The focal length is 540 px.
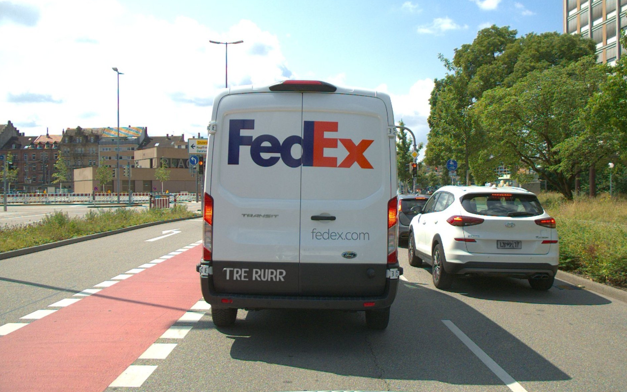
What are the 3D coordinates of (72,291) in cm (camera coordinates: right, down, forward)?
(-357, 134, 800)

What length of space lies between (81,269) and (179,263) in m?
1.88

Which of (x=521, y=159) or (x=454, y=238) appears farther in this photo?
(x=521, y=159)

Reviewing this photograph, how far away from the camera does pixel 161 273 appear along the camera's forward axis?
9902mm

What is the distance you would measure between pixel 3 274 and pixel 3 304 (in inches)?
118

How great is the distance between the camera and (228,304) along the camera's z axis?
197 inches

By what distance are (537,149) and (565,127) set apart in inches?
75.9

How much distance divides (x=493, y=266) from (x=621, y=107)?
502 inches

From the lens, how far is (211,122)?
5261mm

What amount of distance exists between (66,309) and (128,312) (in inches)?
33.3

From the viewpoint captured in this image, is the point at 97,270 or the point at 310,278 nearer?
the point at 310,278

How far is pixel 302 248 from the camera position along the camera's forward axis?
16.8 ft

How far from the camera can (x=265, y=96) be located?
525 cm

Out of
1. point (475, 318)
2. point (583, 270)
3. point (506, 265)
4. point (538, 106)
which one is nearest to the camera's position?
point (475, 318)

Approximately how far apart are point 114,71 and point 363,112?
170ft

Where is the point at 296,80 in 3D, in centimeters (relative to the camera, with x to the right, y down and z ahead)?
(-16, -107, 519)

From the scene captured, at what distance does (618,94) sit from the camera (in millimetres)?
17157

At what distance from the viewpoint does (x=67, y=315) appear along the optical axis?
6545mm

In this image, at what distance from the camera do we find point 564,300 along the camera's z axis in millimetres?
7867

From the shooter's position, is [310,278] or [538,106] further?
[538,106]

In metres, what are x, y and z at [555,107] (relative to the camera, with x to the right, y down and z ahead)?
(14.98, -5.23, 33.08)

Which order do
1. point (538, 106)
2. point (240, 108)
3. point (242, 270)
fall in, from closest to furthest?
point (242, 270)
point (240, 108)
point (538, 106)

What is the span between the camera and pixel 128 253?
41.9ft
